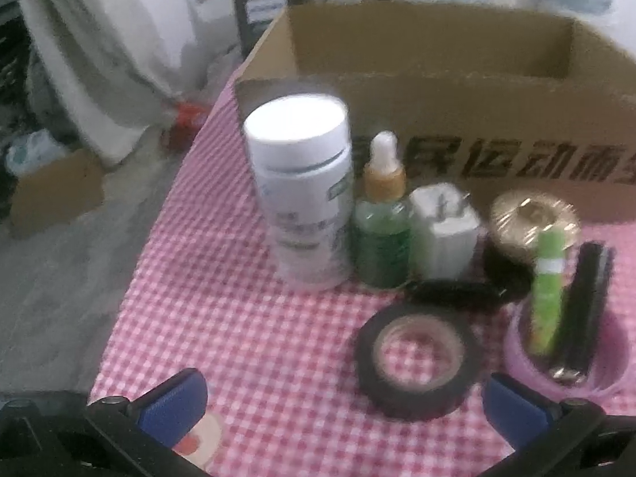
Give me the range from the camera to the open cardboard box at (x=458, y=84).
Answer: 21.8 centimetres
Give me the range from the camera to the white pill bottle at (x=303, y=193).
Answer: 20.7 centimetres
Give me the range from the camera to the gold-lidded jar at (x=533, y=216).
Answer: 23.2 centimetres
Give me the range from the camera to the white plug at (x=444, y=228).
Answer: 22.7 centimetres
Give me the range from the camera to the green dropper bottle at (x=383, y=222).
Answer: 22.3 centimetres
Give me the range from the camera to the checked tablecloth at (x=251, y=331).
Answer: 24.6 centimetres
